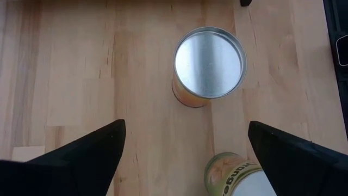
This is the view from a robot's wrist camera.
- If the jaws kept going straight ahead, would they pass within 0.7 inches of the silver-topped can at x=209, y=62?
- No
- How far past the fingertips, in the pointing direction, is the silver-topped can at x=209, y=62 (inches)? Round it. Spell it out.
- Three inches
